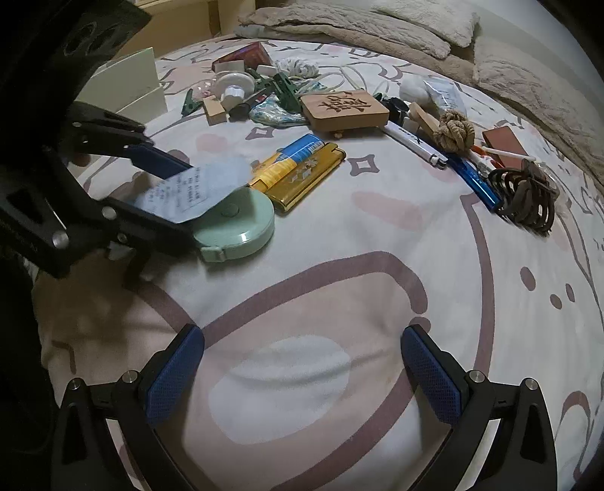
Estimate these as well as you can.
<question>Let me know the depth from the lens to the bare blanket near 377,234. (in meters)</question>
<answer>0.13 m</answer>
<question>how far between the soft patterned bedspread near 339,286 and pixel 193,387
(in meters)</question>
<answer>0.08 m</answer>
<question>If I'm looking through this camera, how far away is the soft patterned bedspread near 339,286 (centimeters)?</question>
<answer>11 cm</answer>
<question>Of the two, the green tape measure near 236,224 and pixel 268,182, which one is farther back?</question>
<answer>Pixel 268,182</answer>
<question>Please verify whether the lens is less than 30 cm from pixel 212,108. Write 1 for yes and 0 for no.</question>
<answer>1</answer>
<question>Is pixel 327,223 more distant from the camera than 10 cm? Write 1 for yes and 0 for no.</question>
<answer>1</answer>
